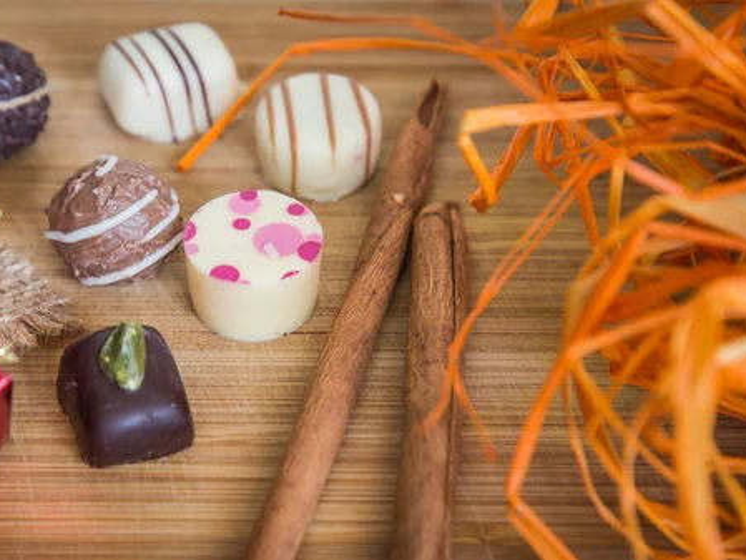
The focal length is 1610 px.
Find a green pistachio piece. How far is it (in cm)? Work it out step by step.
Pixel: (125, 356)
Endpoints: (125, 321), (125, 389)
Span in pixels = 389 - 321 = 68 px
Actual span: about 1.3 cm
Distance from the camera = focal length * actual span / span in pixels = 1610 * 1.3 / 68 = 30.8 cm
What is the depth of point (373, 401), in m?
0.341
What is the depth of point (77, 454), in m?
0.331
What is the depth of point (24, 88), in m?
0.386
